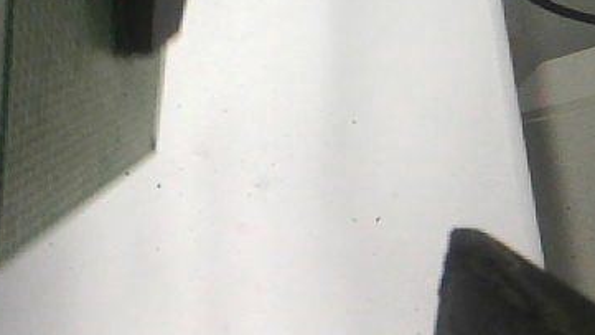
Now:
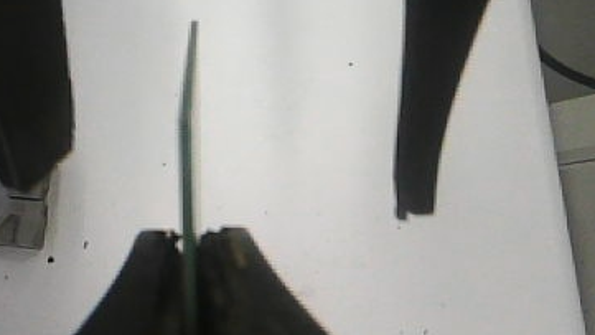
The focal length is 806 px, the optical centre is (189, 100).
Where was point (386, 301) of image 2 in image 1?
[340, 190]
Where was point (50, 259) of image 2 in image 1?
hidden
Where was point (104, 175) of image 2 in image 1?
hidden
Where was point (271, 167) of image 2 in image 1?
[229, 67]
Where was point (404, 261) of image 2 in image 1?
[358, 153]
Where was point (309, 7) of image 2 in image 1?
out of view
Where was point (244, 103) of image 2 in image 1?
[204, 6]
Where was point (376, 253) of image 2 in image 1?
[331, 146]
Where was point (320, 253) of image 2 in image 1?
[276, 146]
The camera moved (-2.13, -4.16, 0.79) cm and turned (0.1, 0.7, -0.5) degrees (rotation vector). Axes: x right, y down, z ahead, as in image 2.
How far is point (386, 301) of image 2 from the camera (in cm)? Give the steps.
In image 1: (340, 190)
Lens distortion: small
Corrected for the turn = (340, 190) rotated by (-0.1, -0.7, 0.5) degrees = (329, 192)
Disparity in y = 192 - 301 = -109 px
Pixels from centre = 192 - 100 = 92 px
Depth = (focal length × move down - pixels from centre × move ahead) / disparity = (806 × (-4.16) - 92 × 0.79) / (-109) = (-3352.96 - 72.68) / (-109) = -3425.64 / (-109) = 31.4 cm
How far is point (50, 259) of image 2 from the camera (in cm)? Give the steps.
In image 1: hidden, so can't triangulate
Estimated depth ≈ 32.6 cm
